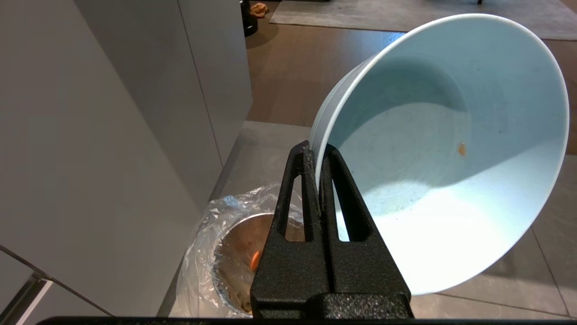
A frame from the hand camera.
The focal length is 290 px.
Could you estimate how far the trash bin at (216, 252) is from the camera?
521 mm
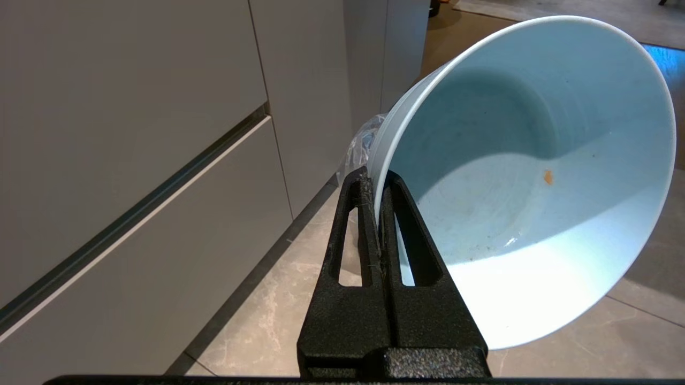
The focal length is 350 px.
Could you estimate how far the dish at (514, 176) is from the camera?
207 mm
